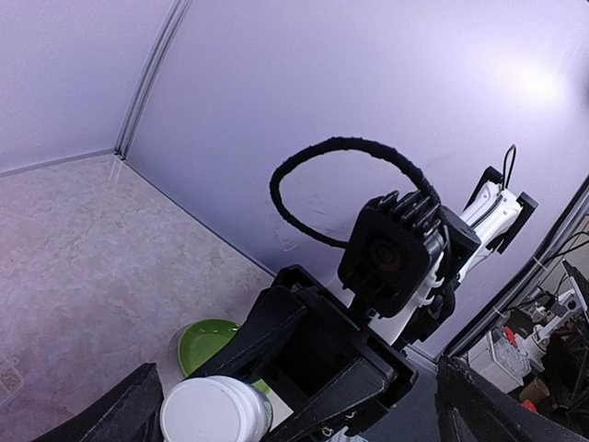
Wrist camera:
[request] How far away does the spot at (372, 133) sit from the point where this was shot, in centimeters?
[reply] 63
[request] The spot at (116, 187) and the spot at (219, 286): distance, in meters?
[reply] 0.33
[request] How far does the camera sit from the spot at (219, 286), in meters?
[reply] 0.58
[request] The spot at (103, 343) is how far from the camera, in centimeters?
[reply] 36
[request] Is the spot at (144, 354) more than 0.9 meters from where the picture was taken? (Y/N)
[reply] N
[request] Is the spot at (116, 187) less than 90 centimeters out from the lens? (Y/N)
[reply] Y
